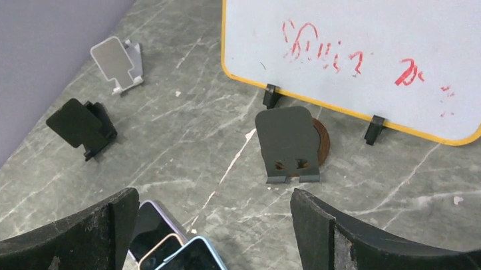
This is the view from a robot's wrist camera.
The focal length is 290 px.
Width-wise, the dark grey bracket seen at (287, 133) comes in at 72 mm.
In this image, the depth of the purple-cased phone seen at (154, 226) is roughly 419 mm.
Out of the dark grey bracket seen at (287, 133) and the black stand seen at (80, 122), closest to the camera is the dark grey bracket.
